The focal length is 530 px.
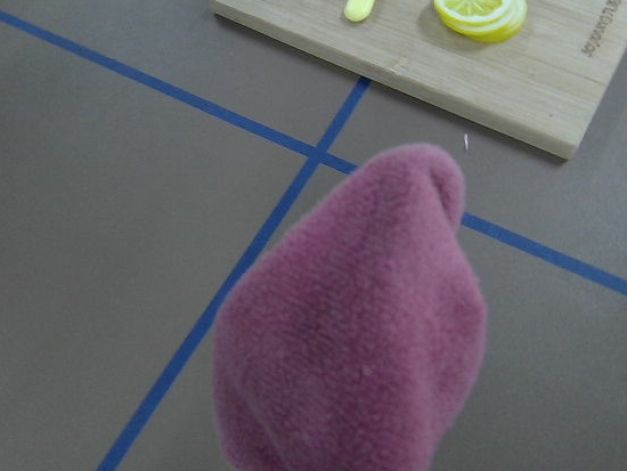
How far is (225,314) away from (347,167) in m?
0.249

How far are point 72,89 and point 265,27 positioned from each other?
0.171 metres

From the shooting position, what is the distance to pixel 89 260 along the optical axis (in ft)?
1.229

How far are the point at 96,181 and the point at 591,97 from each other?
37.4 centimetres

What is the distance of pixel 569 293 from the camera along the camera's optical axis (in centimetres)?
33.7

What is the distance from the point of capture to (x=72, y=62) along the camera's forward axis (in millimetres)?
459

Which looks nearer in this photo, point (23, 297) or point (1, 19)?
point (23, 297)

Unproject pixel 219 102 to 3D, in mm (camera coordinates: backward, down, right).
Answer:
(-427, -108, -76)

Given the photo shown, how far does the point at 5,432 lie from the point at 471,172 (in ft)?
1.154

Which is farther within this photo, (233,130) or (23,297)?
(233,130)

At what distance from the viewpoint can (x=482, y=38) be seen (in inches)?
16.02

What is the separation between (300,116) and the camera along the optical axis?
16.30 inches

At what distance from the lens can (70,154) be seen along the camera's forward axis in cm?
41.6

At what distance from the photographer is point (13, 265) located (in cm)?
37.8

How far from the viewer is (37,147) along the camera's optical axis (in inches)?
16.58

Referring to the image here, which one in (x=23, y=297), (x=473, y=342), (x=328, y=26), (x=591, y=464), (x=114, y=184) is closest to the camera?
(x=473, y=342)

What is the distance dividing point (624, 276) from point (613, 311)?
0.086ft

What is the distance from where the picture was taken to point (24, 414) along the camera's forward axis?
0.332 meters

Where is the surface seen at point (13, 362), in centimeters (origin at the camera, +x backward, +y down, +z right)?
(-34.7, 8.3, -19.6)

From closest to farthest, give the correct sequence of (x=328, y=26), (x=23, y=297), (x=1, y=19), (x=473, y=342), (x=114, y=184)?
(x=473, y=342) < (x=23, y=297) < (x=114, y=184) < (x=328, y=26) < (x=1, y=19)

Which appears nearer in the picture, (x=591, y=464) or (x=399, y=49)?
(x=591, y=464)

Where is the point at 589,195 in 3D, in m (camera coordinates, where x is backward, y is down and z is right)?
(-0.365, -0.028, 0.193)

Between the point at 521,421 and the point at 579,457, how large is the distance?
3.5 centimetres
